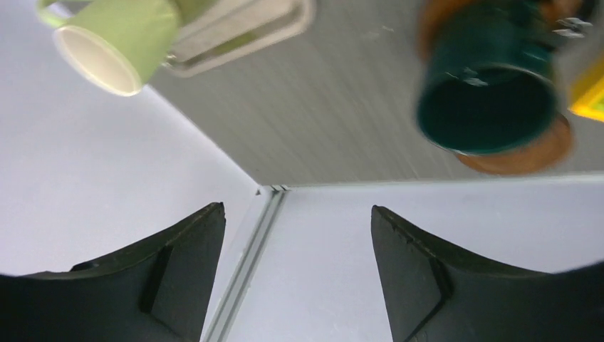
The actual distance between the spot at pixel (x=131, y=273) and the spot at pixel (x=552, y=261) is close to 477 mm.
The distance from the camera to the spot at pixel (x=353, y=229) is 574 mm.
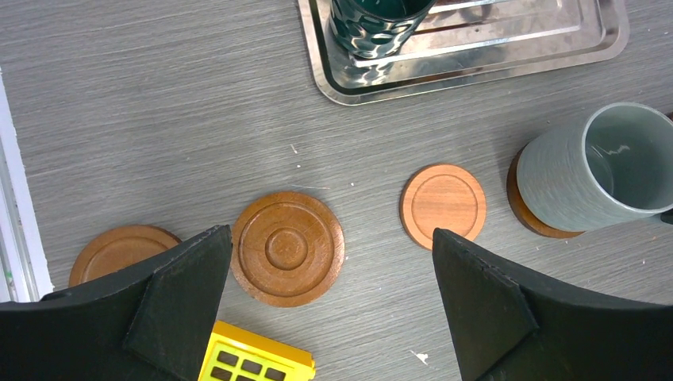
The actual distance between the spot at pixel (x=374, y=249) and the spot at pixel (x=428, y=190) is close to 80 mm.
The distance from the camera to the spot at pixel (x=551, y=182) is 305 mm.
